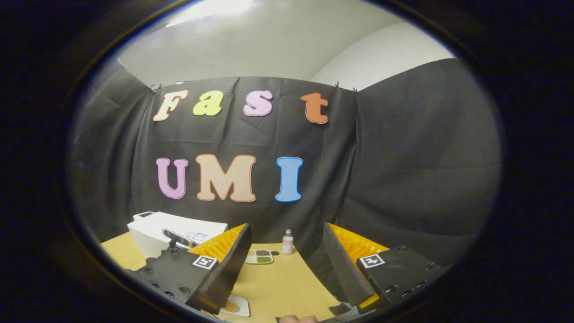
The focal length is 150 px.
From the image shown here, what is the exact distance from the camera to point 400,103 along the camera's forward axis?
1.858ft

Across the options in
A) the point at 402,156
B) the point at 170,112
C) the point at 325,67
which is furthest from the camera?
the point at 325,67

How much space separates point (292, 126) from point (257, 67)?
1739mm

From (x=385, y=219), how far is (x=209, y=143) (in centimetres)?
111.8

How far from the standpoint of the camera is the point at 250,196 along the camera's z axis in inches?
31.63

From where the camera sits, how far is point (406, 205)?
0.490 metres

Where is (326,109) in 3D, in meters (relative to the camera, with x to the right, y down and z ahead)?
(0.269, -0.444, 0.927)

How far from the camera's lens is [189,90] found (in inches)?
29.69

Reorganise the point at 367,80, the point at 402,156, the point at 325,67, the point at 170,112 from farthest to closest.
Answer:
the point at 325,67
the point at 367,80
the point at 170,112
the point at 402,156

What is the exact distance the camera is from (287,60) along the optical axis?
1642 mm

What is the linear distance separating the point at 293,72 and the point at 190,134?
2081 mm

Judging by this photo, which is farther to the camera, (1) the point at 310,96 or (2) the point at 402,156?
(1) the point at 310,96

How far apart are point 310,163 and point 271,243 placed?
649 mm

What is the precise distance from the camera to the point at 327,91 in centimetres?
93.4

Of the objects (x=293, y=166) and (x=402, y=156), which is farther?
(x=293, y=166)

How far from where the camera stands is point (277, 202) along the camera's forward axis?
84.1 cm

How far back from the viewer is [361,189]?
807 mm

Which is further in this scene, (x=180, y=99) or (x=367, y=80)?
(x=367, y=80)

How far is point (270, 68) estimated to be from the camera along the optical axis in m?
1.808

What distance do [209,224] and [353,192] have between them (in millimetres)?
861

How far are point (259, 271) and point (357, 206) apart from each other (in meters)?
0.710

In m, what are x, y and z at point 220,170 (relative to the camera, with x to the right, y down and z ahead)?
(-0.394, 0.039, 0.776)

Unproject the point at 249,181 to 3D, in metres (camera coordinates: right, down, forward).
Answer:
(-0.223, 0.107, 0.808)
